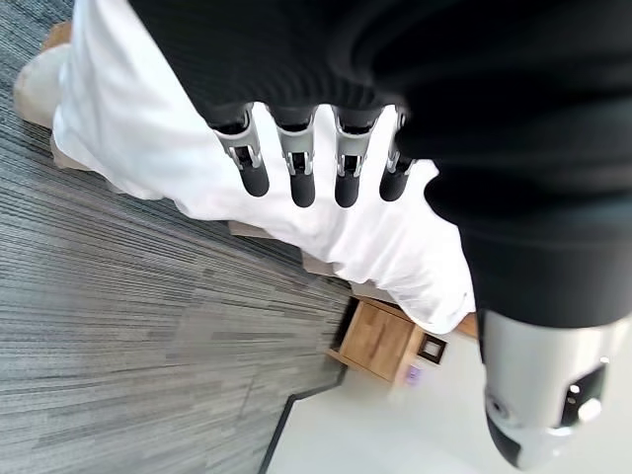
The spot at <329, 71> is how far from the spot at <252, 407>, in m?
1.295 m.
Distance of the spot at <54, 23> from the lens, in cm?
47.6 cm.
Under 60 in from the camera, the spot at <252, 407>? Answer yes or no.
Yes.
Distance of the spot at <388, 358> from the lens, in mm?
1343 mm.
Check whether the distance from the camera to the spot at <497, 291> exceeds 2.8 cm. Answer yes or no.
Yes.
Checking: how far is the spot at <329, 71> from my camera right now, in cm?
6.2 cm.
